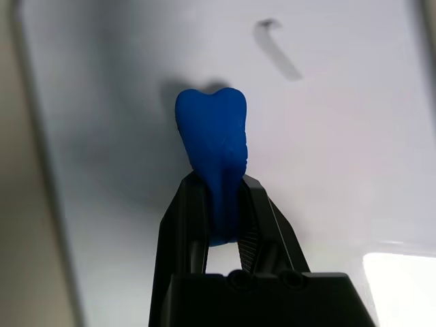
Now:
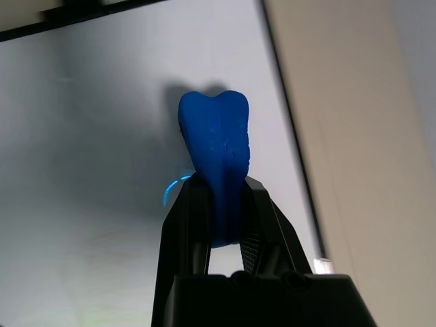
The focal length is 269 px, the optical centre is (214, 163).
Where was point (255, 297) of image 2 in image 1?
on the gripper
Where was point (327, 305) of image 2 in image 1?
on the gripper
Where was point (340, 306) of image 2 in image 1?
on the gripper
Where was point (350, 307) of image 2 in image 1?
on the gripper
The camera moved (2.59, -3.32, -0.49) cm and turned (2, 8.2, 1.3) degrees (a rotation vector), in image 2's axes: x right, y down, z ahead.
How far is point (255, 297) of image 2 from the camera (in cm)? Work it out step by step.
Match in image 1: it moves with the camera, so can't triangulate
Depth by eye: about 5.9 cm
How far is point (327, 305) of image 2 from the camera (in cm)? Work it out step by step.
Match in image 1: it moves with the camera, so can't triangulate
Depth by eye: about 6.0 cm
